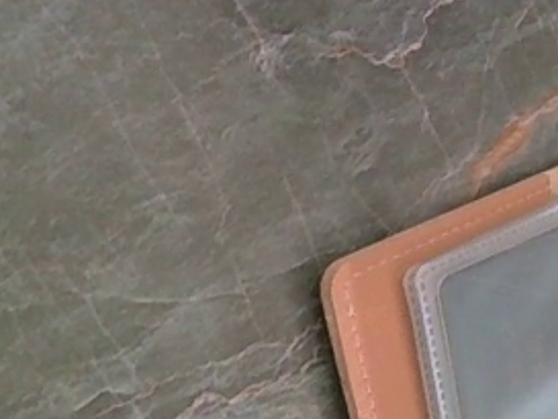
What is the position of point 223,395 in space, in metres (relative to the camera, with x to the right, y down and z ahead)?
(-0.009, 0.031, 0.132)

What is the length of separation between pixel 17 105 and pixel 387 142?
6.2cm

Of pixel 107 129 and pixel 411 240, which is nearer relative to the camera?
pixel 107 129

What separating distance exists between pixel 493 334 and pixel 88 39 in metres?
0.085

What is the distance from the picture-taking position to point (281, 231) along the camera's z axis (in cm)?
13.5

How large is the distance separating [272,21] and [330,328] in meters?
0.051

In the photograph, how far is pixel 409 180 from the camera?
148 mm

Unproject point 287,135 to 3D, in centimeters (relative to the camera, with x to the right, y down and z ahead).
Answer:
(0.2, -1.2, 13.5)

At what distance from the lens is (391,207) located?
0.480ft

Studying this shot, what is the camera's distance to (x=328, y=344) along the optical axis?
142 millimetres

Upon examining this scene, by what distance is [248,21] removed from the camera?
0.131 meters

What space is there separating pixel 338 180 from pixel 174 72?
0.034 m

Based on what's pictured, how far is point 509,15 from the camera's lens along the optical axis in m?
0.158

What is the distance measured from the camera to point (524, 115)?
16.2 centimetres

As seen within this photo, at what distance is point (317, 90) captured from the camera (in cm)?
13.7

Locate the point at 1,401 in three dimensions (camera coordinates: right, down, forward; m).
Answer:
(-0.038, 0.027, 0.115)

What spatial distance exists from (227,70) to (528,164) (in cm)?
6.9

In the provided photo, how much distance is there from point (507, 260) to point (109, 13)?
0.080 metres

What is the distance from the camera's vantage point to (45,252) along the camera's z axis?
0.385 ft
